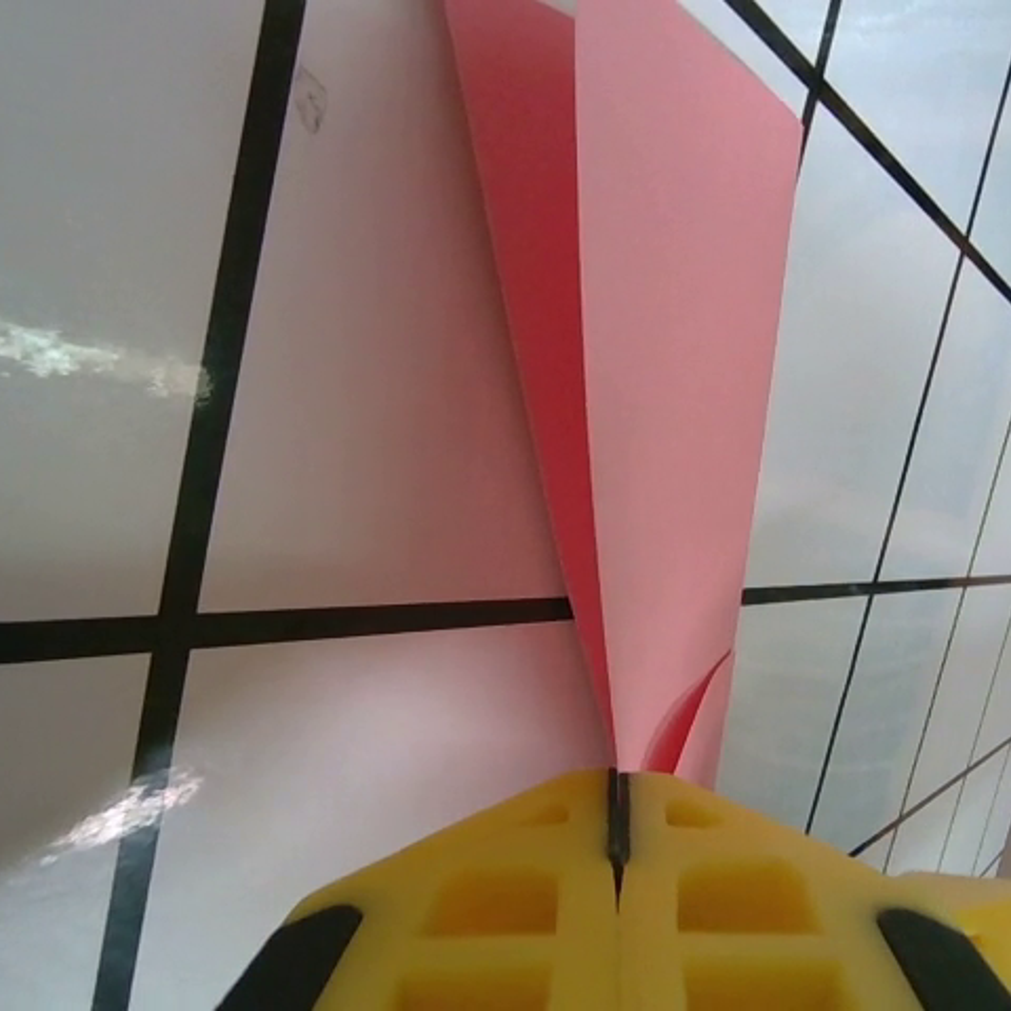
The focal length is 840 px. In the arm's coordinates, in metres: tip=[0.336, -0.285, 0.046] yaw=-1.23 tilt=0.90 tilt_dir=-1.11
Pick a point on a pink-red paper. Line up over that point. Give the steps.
Pink-red paper: at (637, 156)
Going straight down, the gripper lands at: (416, 701)
Error right in the picture ≈ 0.043 m
Error up in the picture ≈ 0.070 m
Picture right, in the arm's axes = (cos(yaw), sin(yaw)) = (cos(-1.23), sin(-1.23)) = (0.334, -0.942)
Picture up, in the arm's axes = (-sin(yaw), cos(yaw)) = (0.942, 0.334)
Move = error right × picture right + error up × picture up = 0.043 × (0.334, -0.942) + 0.070 × (0.942, 0.334) = (0.080, -0.017) m
Target = tip + move = (0.336, -0.285) + (0.080, -0.017) = (0.416, -0.302) m
Length of the move = √(0.080² + (-0.017)²) = 0.082 m
Lined up already (within 0.02 m)? 0.082 ≥ 0.02, so no
